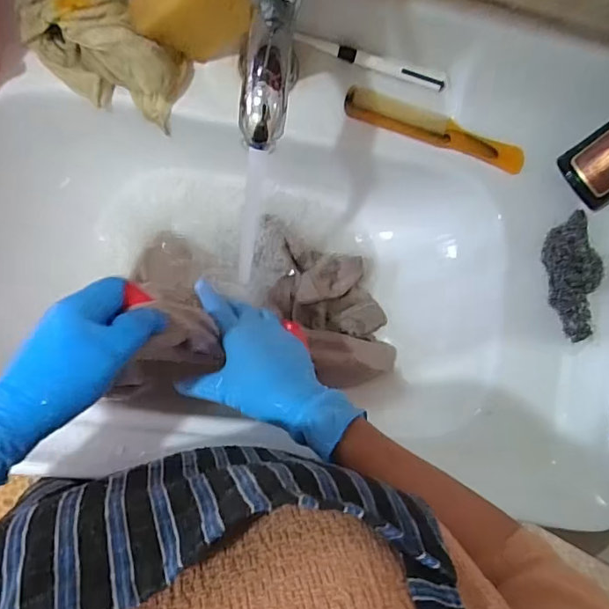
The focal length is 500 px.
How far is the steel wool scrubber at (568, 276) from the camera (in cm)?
52.0
